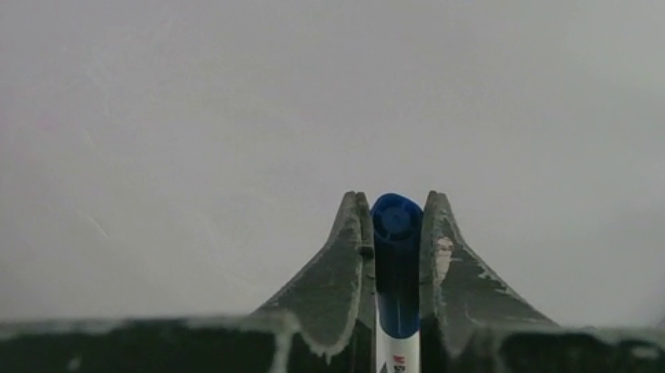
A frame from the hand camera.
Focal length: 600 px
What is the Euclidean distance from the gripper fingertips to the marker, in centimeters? 2.6 cm
